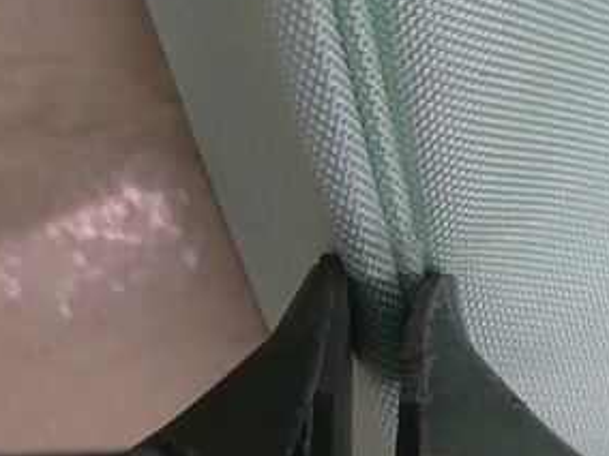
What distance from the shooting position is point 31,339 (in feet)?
0.674

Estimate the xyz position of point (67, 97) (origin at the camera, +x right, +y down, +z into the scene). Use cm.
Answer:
(-5.1, -2.9, 19.0)

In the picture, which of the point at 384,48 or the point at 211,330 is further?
the point at 211,330

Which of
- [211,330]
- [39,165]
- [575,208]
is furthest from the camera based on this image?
[211,330]

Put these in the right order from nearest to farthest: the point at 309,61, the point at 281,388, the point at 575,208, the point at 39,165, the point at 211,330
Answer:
the point at 281,388 < the point at 309,61 < the point at 575,208 < the point at 39,165 < the point at 211,330

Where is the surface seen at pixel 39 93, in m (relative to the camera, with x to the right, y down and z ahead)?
(-0.056, -0.029, 0.187)

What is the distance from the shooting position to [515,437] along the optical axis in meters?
0.077

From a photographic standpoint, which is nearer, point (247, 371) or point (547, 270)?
point (247, 371)

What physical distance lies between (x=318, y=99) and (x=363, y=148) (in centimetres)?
1.1

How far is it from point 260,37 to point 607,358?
0.094m

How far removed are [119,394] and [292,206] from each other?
9.4cm

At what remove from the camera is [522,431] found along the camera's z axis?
7.8cm

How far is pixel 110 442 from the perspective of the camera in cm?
22.2

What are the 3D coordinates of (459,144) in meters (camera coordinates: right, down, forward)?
(0.026, -0.014, 0.136)

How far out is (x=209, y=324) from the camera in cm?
22.2

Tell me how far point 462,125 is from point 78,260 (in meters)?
0.105

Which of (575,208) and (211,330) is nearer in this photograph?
(575,208)

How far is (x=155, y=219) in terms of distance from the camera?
207 millimetres

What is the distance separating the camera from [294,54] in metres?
0.127

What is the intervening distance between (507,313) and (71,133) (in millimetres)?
104

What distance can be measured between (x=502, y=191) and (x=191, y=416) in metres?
0.075

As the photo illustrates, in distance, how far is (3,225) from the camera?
0.194m

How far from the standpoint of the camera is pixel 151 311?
0.215 m
